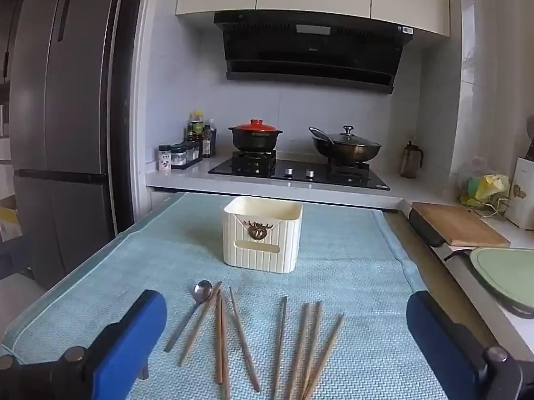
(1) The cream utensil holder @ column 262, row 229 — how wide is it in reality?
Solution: about 16.0 cm
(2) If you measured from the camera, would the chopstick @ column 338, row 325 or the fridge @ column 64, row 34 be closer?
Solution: the chopstick
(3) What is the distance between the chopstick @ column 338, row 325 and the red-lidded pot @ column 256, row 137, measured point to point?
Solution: about 98.1 cm
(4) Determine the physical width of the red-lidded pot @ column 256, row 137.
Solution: about 20.6 cm
